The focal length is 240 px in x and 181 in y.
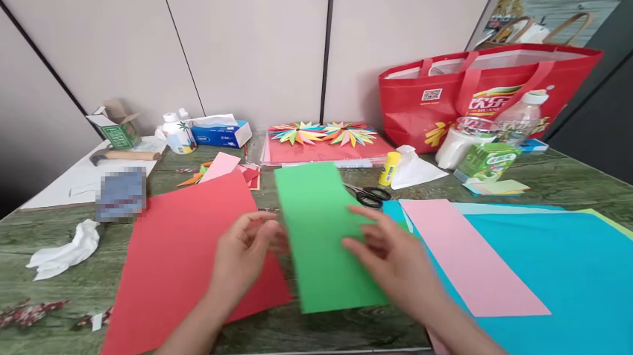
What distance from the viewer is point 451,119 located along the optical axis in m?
0.567

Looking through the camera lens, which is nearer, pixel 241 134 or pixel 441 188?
pixel 441 188

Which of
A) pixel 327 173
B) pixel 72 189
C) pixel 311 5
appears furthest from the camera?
pixel 311 5

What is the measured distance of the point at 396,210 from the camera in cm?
46.6

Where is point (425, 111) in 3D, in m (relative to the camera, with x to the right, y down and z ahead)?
(0.248, -0.203, 0.550)

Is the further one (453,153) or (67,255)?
(453,153)

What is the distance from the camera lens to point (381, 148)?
0.608 meters

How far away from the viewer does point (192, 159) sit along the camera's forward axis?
59.3 cm

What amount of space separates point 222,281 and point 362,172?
1.299ft

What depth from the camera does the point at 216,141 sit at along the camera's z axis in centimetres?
59.7

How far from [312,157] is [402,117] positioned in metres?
0.245

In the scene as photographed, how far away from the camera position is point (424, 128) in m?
0.572

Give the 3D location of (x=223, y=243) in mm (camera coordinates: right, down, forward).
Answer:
(-101, 92, 265)

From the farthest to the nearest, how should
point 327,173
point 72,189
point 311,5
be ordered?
1. point 311,5
2. point 72,189
3. point 327,173

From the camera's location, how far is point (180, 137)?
0.532m

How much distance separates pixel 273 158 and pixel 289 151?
0.049 metres

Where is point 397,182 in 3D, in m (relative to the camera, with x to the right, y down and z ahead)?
(0.165, 0.011, 0.531)

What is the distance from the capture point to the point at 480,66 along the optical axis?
0.610 m

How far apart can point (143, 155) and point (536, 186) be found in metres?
0.869

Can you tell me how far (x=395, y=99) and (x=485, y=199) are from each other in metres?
0.314

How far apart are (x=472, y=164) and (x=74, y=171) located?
0.865 meters

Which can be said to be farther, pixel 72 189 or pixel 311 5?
pixel 311 5

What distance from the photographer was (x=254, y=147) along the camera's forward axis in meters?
0.612
